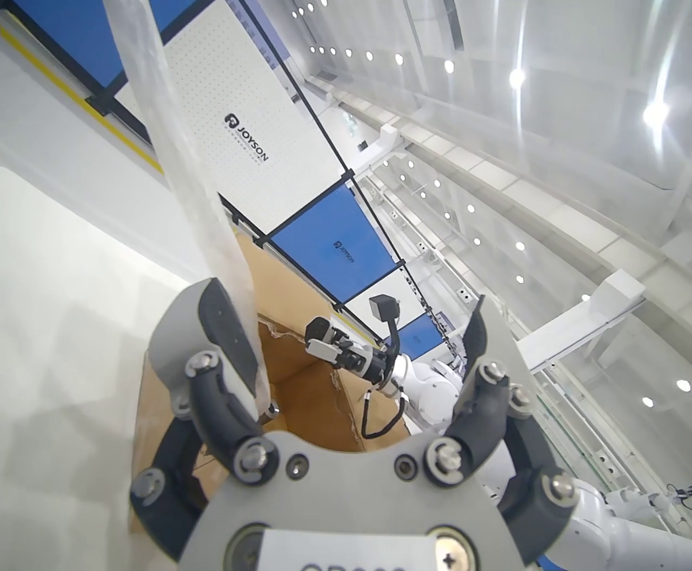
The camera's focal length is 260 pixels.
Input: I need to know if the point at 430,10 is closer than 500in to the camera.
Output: Yes
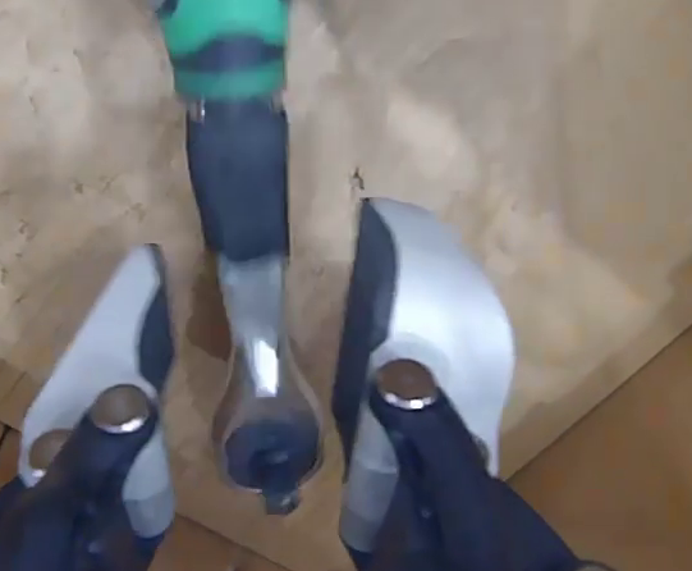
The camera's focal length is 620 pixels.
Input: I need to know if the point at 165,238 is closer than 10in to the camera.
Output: Yes
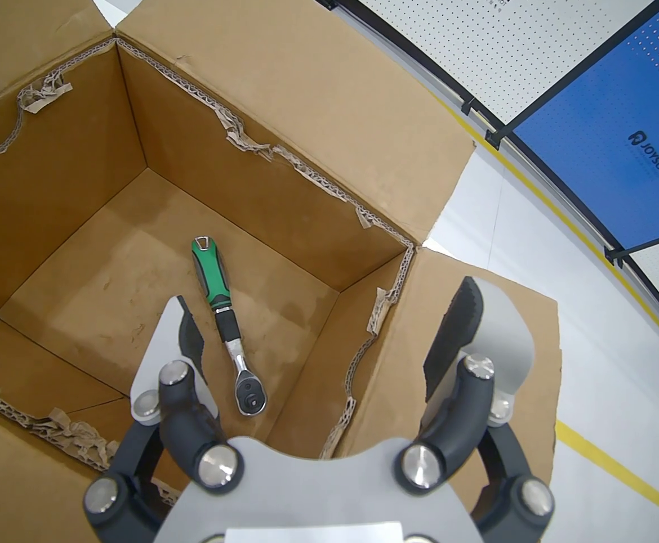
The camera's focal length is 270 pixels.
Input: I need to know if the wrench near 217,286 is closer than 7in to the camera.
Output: No
